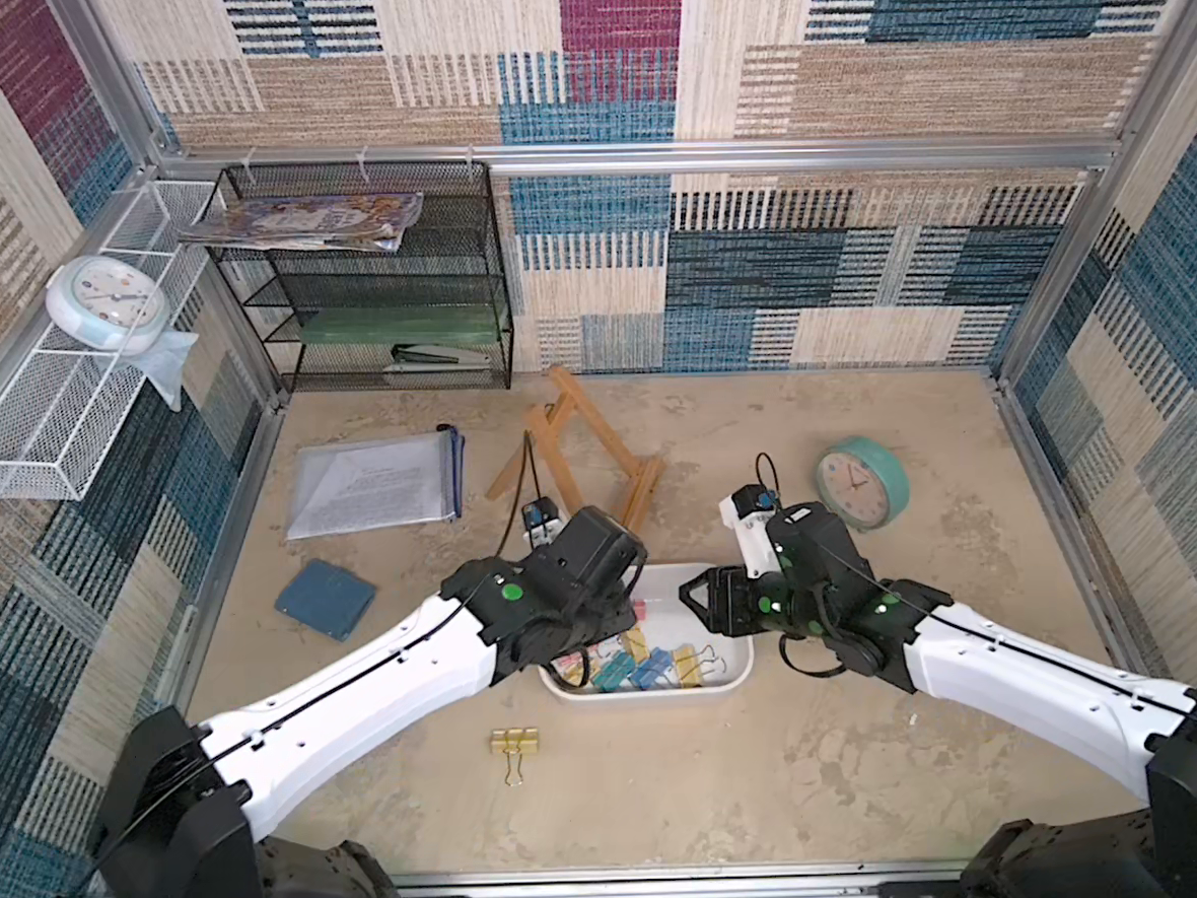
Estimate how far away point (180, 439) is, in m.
1.013
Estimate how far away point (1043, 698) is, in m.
0.505
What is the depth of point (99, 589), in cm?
85.0
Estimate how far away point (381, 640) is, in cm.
51.3
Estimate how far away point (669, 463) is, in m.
1.121
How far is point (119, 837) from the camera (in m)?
0.430
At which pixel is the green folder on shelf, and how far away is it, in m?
(440, 326), 0.985 m
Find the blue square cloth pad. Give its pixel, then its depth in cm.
(332, 600), 98.0 cm
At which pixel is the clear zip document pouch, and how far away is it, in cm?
(416, 478), 108.9 cm
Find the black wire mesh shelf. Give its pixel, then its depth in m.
(414, 315), 1.151 m
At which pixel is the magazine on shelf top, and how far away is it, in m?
(294, 221), 0.891 m
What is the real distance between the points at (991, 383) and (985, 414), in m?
0.075
